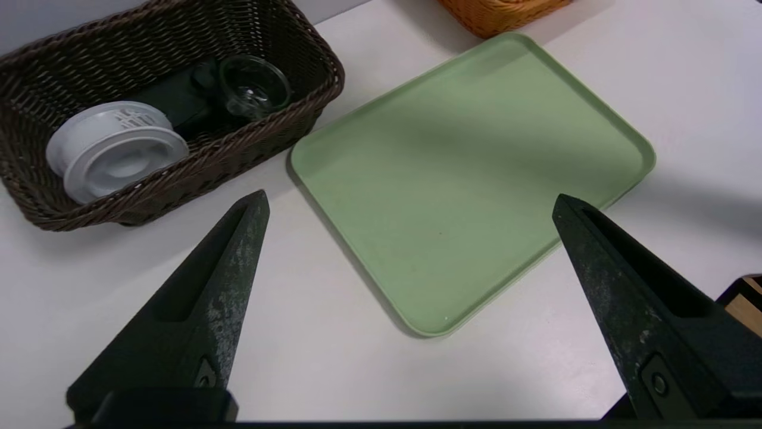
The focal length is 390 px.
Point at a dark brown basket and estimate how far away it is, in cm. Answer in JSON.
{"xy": [83, 67], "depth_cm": 38.5}
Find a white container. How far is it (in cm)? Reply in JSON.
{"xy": [117, 142], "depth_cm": 32.5}
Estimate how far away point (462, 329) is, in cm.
37.6
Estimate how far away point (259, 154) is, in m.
0.414
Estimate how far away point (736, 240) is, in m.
0.431
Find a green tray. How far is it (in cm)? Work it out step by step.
Position in the image: (437, 171)
Endpoints: (407, 83), (544, 255)
Size in pixels = sqrt((544 - 407)^2 + (255 - 83)^2) = 220 px
Real size ≈ 27.0 cm
Distance from the camera = focal length * real size / size in pixels = 390 * 27.0 / 220 = 47.9 cm
